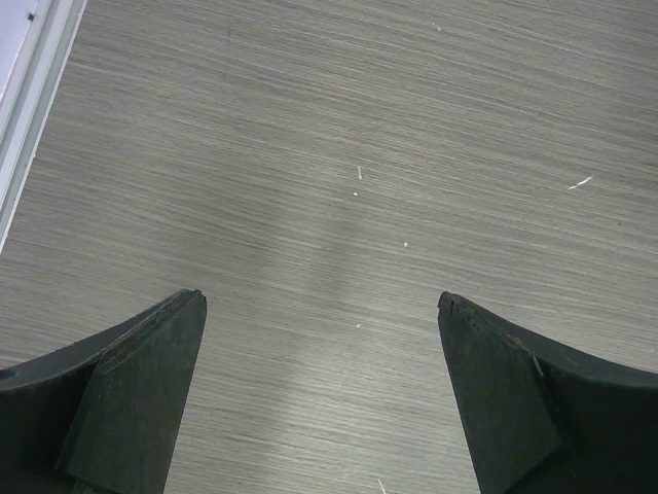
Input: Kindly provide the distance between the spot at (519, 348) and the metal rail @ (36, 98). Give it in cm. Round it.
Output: Straight line: 38 centimeters.
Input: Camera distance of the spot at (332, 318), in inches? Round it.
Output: Estimated at 12 inches.
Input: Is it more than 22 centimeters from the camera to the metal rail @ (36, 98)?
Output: yes
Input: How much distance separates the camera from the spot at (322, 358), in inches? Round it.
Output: I'd estimate 12 inches.
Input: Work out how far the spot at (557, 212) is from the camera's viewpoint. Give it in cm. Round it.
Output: 33 centimeters or so.
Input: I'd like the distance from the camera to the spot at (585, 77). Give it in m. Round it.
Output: Estimated at 0.34 meters.
